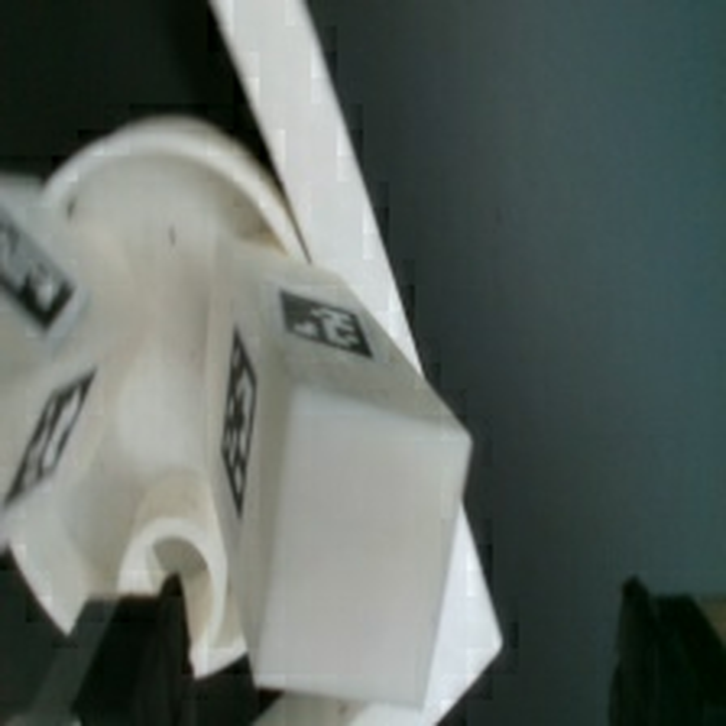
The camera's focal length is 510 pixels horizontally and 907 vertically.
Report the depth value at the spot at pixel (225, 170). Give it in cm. 14.7 cm
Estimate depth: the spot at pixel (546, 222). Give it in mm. 201 mm
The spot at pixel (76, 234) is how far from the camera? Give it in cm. 14.2 cm
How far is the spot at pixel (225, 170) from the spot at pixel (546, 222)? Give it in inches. 4.8 in
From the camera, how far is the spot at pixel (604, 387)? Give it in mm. 219 mm
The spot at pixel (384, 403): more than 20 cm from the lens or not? no
